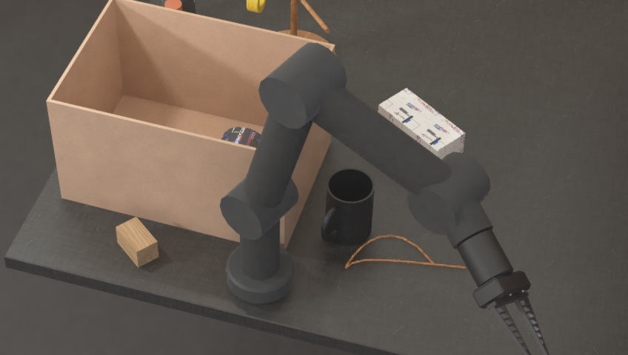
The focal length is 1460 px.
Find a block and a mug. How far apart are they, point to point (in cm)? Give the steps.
Block: at (137, 242), depth: about 226.1 cm
Mug: at (348, 207), depth: about 224.6 cm
Gap in the image plane: about 33.2 cm
Depth gap = 226.1 - 224.6 = 1.5 cm
Straight-line distance = sqrt(gap in the image plane^2 + depth gap^2) = sqrt(33.2^2 + 1.5^2) = 33.2 cm
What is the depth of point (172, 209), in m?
2.305
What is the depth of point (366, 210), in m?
2.265
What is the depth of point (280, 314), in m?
2.218
